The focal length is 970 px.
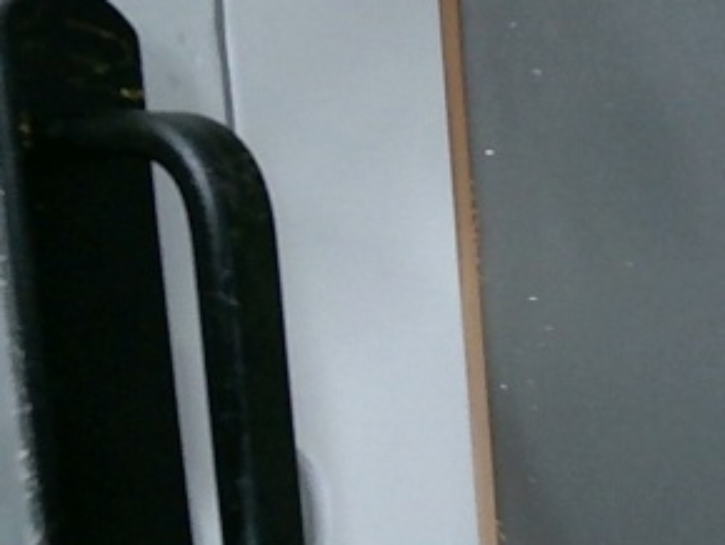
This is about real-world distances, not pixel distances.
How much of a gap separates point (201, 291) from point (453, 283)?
0.151 metres

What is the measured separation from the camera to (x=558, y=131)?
28.9 cm

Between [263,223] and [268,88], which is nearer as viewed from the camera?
[263,223]

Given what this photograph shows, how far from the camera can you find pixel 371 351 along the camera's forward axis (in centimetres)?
25.4

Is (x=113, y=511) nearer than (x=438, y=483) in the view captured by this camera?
Yes

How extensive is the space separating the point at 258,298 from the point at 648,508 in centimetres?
18.3

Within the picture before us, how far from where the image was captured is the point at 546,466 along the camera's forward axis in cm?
30.5

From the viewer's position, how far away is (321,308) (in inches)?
9.14

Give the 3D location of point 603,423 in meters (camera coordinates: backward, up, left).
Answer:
(-0.293, -0.047, -0.075)

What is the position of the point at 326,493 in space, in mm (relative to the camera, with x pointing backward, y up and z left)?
(-233, -52, 8)

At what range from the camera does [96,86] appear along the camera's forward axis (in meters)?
0.171

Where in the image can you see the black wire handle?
[236,411]

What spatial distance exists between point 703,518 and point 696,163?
10.7cm

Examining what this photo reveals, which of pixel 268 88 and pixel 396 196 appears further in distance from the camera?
pixel 396 196

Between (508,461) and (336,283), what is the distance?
0.108 meters

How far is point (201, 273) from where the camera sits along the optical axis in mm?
154

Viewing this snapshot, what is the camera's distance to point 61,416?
163mm

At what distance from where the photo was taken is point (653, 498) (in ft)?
0.945
